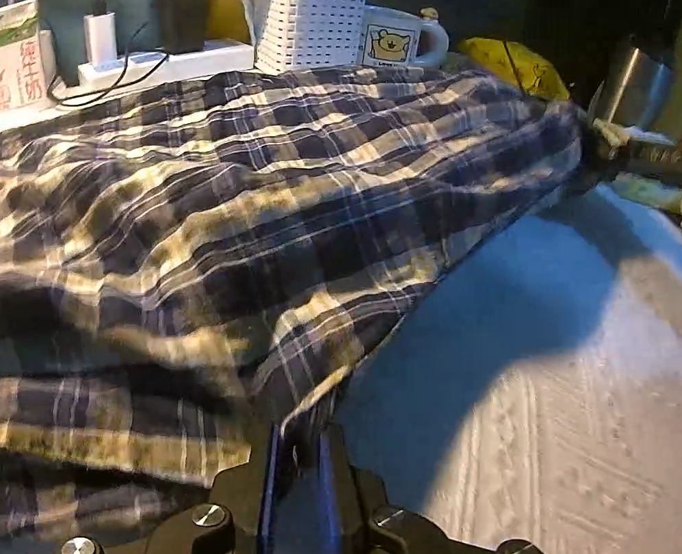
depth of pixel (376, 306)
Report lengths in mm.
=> ~155 mm
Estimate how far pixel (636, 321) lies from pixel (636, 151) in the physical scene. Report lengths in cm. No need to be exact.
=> ~13 cm
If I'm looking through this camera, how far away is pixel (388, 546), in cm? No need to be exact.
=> ~7 cm
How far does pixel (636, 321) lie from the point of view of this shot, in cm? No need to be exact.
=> ~25 cm
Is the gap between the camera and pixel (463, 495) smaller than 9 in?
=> yes
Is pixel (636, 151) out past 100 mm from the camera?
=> yes
